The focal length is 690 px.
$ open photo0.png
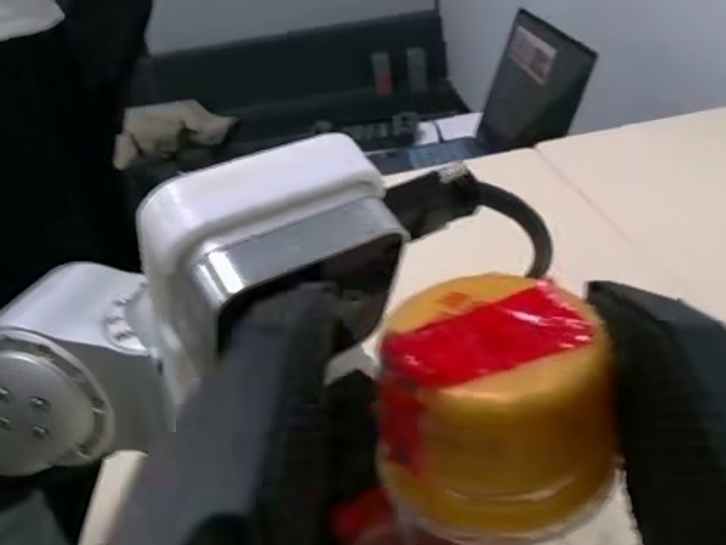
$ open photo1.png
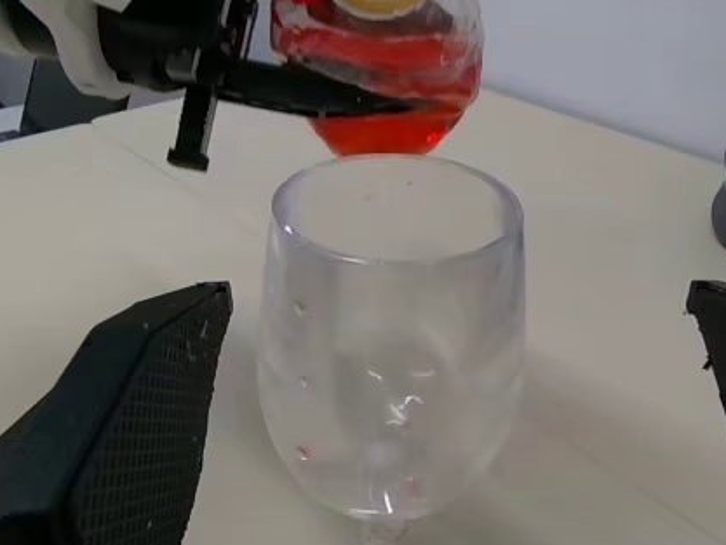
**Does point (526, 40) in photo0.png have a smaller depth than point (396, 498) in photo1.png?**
nope

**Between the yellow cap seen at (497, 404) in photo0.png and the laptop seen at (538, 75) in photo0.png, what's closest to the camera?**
the yellow cap

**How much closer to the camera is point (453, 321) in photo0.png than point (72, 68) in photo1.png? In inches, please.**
4.8 inches

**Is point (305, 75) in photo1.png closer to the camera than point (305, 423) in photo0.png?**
nope

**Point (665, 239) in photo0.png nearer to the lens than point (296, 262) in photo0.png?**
nope

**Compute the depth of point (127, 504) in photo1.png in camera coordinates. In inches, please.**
2.7 inches

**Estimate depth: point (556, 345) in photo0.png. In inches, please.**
3.6 inches

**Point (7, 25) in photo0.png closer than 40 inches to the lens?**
yep

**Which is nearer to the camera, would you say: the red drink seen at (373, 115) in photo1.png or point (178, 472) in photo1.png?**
point (178, 472) in photo1.png

